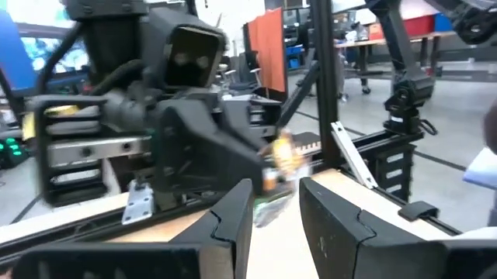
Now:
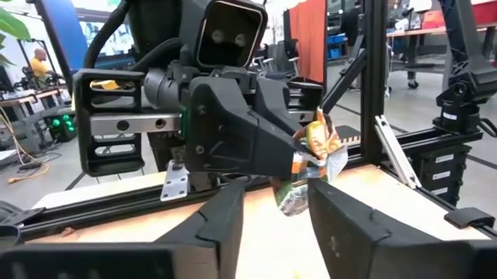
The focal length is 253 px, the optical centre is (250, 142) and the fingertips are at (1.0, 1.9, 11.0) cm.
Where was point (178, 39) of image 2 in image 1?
[138, 61]
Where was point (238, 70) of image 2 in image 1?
[201, 91]
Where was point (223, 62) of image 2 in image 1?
[186, 82]
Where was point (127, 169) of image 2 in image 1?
[91, 196]
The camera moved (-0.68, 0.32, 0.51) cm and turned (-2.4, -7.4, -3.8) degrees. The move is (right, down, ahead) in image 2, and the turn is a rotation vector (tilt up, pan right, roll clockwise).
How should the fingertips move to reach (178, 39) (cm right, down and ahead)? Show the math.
Same point in image 1: (138, 61)
Lens distortion: small
With the camera's turn undone = (138, 61) rotated by (2.4, 7.4, 3.8) degrees = (179, 47)
Shift in y = 47 − 39 = 8 px, too small to triangulate
Estimated depth ≈ 20.8 cm
Right of the camera = (x − centre x) × depth / focal length = (178 − 250) × 20.8 / 253 = -5.9 cm
Down from the camera = (y − centre y) × depth / focal length = (39 − 142) × 20.8 / 253 = -8.5 cm
Offset = (right, down, depth) − fingertips = (-5.9, -8.5, 20.8) − (1.0, 1.9, 11.0) = (-6.9, -10.4, 9.8) cm
Would closing now pinch that exact spot? no
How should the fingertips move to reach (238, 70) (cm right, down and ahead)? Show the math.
Same point in image 1: (201, 91)
Lens distortion: small
With the camera's turn undone = (201, 91) rotated by (2.4, 7.4, 3.8) degrees = (238, 79)
Shift in y = 79 − 70 = 9 px, too small to triangulate
Estimated depth ≈ 17.8 cm
Right of the camera = (x − centre x) × depth / focal length = (238 − 250) × 17.8 / 253 = -0.8 cm
Down from the camera = (y − centre y) × depth / focal length = (70 − 142) × 17.8 / 253 = -5.1 cm
Offset = (right, down, depth) − fingertips = (-0.8, -5.1, 17.8) − (1.0, 1.9, 11.0) = (-1.8, -7.0, 6.8) cm
Would closing now pinch that exact spot? no
